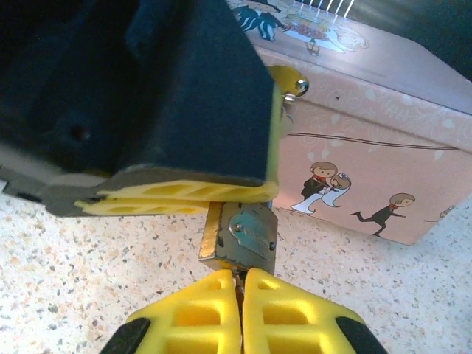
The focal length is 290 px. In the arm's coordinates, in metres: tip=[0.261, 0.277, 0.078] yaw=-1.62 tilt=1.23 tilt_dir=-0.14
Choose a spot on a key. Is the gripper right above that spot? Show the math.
Key: at (237, 278)
Going straight down, the gripper lands at: (241, 287)
Offset right in the image ≈ -0.003 m
Offset up in the image ≈ -0.002 m
Image right, in the arm's axes = (cos(yaw), sin(yaw)) = (cos(-1.62), sin(-1.62)) = (-0.049, -0.999)
Image up, in the arm's axes = (-sin(yaw), cos(yaw)) = (0.999, -0.049)
Move = offset right · image right + offset up · image up = -0.003 · (-0.049, -0.999) + (-0.002) · (0.999, -0.049) = (-0.002, 0.003) m
New position = tip + move = (0.261, 0.277) + (-0.002, 0.003) = (0.259, 0.280) m
Length of the move = √((-0.002)² + 0.003²) = 0.004 m
Lined up (within 0.02 m)? 0.004 < 0.02, so yes
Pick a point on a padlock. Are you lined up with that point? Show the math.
Padlock: at (240, 240)
Going straight down, the gripper lands at: (241, 287)
Offset right in the image ≈ -0.003 m
Offset up in the image ≈ 0.009 m
Image right, in the arm's axes = (cos(yaw), sin(yaw)) = (cos(-1.62), sin(-1.62)) = (-0.049, -0.999)
Image up, in the arm's axes = (-sin(yaw), cos(yaw)) = (0.999, -0.049)
Move = offset right · image right + offset up · image up = -0.003 · (-0.049, -0.999) + 0.009 · (0.999, -0.049) = (0.009, 0.003) m
New position = tip + move = (0.261, 0.277) + (0.009, 0.003) = (0.270, 0.280) m
Length of the move = √(0.009² + 0.003²) = 0.009 m
Lined up (within 0.02 m)? 0.009 < 0.02, so yes
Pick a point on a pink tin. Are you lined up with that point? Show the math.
Pink tin: at (369, 147)
Going straight down, the gripper lands at: (241, 287)
Offset right in the image ≈ 0.064 m
Offset up in the image ≈ 0.072 m
Image right, in the arm's axes = (cos(yaw), sin(yaw)) = (cos(-1.62), sin(-1.62)) = (-0.049, -0.999)
Image up, in the arm's axes = (-sin(yaw), cos(yaw)) = (0.999, -0.049)
Move = offset right · image right + offset up · image up = 0.064 · (-0.049, -0.999) + 0.072 · (0.999, -0.049) = (0.069, -0.067) m
New position = tip + move = (0.261, 0.277) + (0.069, -0.067) = (0.330, 0.210) m
Length of the move = √(0.069² + (-0.067)²) = 0.096 m
Lined up (within 0.02 m)? 0.096 ≥ 0.02, so no
